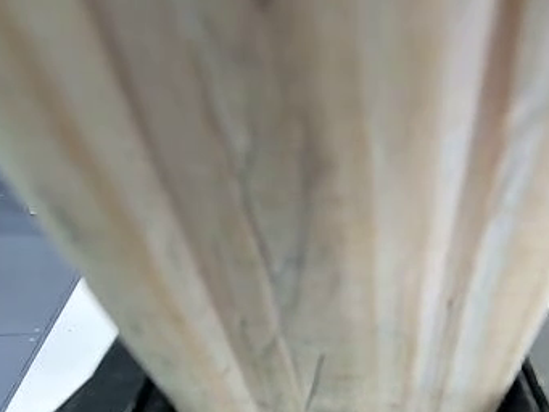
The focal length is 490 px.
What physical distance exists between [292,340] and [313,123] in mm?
25

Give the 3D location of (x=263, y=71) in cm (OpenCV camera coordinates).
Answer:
(-0.1, -1.0, 4.0)

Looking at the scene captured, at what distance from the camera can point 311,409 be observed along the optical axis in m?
0.06

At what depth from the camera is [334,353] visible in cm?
5.3

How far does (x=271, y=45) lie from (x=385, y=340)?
32 millimetres

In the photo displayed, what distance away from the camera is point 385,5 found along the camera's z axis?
0.04 metres

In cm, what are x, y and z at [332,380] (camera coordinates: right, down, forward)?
(0.7, 2.1, 5.5)

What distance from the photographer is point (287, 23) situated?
0.04 metres

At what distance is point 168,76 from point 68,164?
14mm

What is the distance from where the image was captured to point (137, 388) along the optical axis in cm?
6.3

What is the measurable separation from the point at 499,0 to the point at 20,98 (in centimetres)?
4.0

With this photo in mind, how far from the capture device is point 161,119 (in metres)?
0.04

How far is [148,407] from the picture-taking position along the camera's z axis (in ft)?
0.20

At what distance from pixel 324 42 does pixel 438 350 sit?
0.04m

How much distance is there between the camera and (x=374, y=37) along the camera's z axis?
0.04 m

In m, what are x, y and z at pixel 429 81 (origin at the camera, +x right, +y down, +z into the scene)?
(0.012, -0.010, 0.039)

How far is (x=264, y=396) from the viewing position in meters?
0.06
